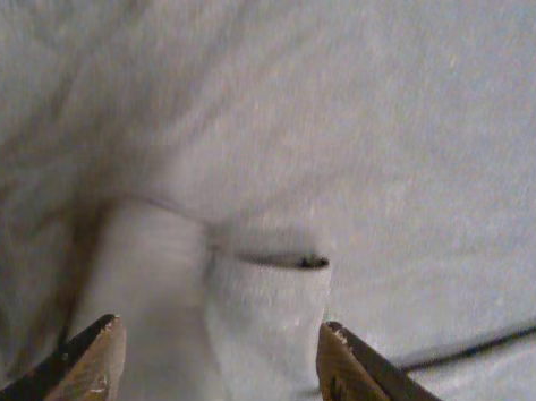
Operator: Give me the depth of the grey garment @ (351,130). (Unit: meters) Number only.
Robot: 0.195
Operator: What lateral offset do the fingertips have to make up to be aligned with the grey garment @ (351,130)? (Unit: meters)
Robot: right by 0.069
Operator: State the up/down offset of the grey garment @ (351,130) from the gripper's pointing line in the gripper frame. (Unit: meters)
Robot: up by 0.022
